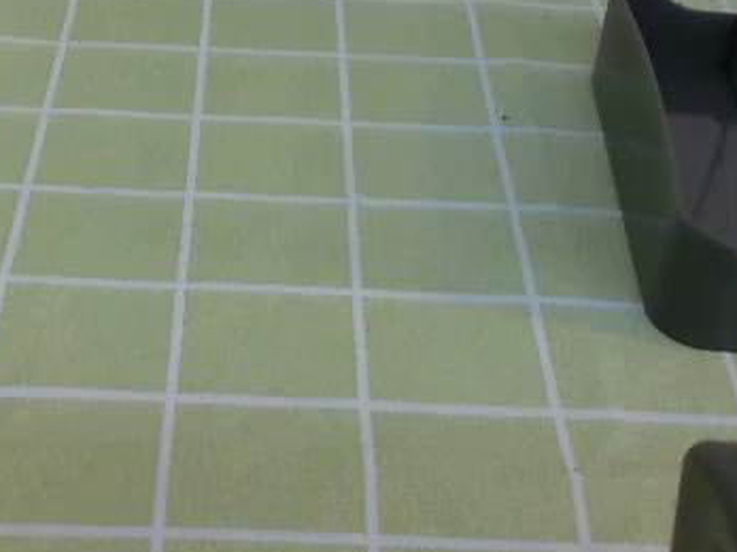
Give me the range from the camera to pixel (117, 43). [centimetres]
Answer: 45.0
How far does pixel (389, 249) lie from the point of view of this shot in centimetres?
Answer: 38.0
What distance separates pixel (13, 421) from the camera in centimetres?
Answer: 31.7
Pixel (389, 249) to pixel (164, 153), how far in centimetres?
Answer: 8.1
what is distance between pixel (117, 43) and pixel (476, 234)
[centimetres]
Answer: 15.4
